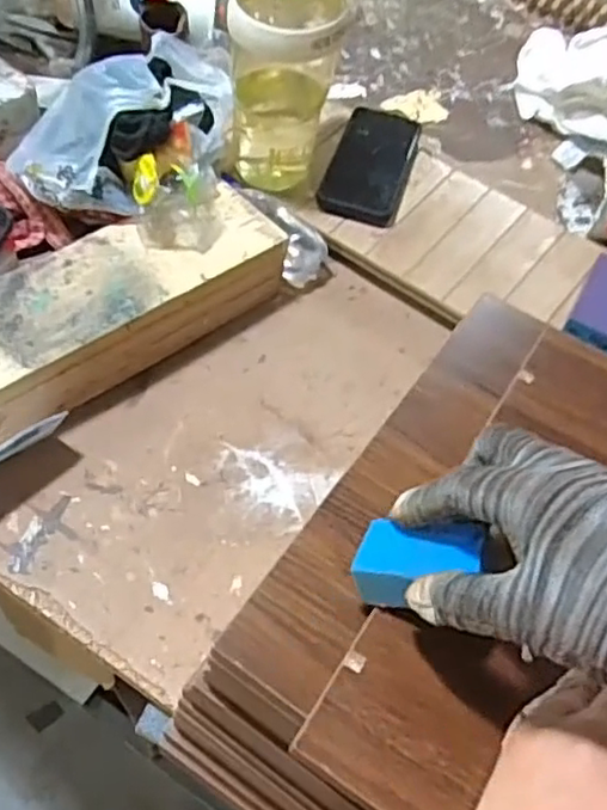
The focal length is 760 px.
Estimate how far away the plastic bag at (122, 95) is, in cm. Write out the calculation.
Edges: (32, 195), (219, 65)
Physical size ≈ 21.6 cm
Apparent size = sqrt((219 - 32)^2 + (195 - 65)^2) = 228 px
Distance = focal length * physical size / apparent size = 760 * 21.6 / 228 = 72.0 cm
